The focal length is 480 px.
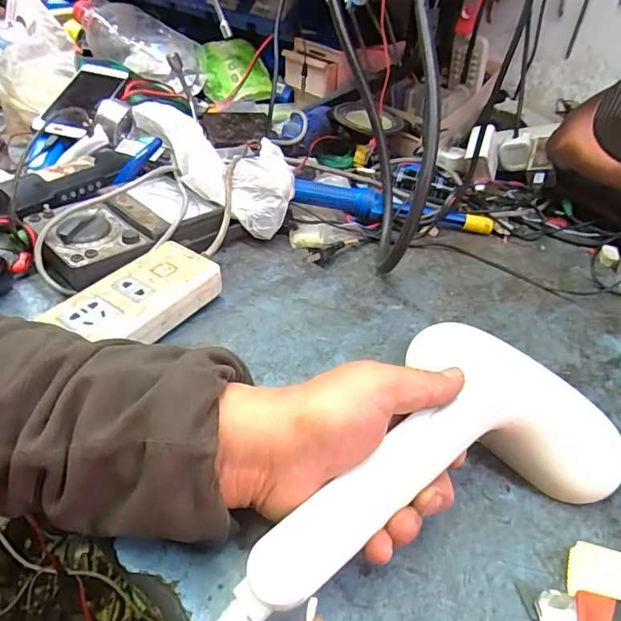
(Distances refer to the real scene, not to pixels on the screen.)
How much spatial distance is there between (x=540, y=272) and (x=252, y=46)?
2.250 feet

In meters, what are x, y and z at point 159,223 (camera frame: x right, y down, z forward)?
(-0.146, -0.084, 0.468)

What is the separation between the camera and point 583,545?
0.285 m

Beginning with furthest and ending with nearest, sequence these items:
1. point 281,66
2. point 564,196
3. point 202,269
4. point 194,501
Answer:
point 281,66 → point 564,196 → point 202,269 → point 194,501

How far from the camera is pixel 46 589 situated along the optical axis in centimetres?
96.4

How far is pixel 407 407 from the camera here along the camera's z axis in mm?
274

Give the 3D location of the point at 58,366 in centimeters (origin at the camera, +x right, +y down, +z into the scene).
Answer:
(-13.9, 3.1, 26.7)

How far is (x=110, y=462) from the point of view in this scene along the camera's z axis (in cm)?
24.5

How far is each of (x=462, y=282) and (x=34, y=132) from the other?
0.597 m

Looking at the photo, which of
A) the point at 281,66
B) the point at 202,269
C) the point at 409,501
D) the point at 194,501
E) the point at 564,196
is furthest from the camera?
the point at 281,66

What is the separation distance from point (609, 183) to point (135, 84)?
0.648 m

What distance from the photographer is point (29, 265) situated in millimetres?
472

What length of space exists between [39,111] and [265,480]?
68.3 cm

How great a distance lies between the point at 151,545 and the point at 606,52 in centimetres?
81.1

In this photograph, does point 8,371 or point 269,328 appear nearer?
point 8,371

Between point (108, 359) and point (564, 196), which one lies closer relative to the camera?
point (108, 359)

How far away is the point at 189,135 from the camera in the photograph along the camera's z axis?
524mm

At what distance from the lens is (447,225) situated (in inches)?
23.21

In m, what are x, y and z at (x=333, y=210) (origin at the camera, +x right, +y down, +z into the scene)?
(0.027, -0.118, 0.574)

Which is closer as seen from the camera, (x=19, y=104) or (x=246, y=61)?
(x=19, y=104)

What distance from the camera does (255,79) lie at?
0.862 meters

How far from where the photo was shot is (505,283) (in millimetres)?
511

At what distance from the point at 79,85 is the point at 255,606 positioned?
2.470 feet
